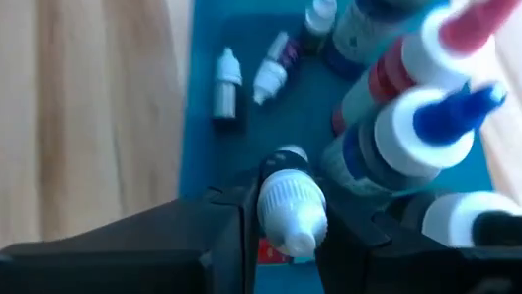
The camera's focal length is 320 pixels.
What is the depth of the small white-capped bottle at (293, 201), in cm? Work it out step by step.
Real span ≈ 1.7 cm
Edge pixels: (258, 201), (324, 201)
Span in the image = 324 - 258 = 66 px
Distance from the camera = focal length * real span / span in the image = 320 * 1.7 / 66 = 8.2 cm
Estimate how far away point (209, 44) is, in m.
0.214
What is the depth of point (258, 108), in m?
0.202
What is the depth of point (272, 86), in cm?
19.2
